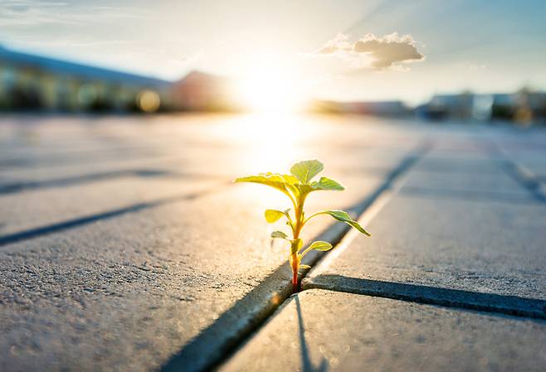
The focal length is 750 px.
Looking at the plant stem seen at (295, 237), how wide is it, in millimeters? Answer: Just about 2 millimeters.
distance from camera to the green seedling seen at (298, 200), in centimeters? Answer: 27.8 centimeters.
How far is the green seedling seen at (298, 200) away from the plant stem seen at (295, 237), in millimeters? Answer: Around 15 millimeters.
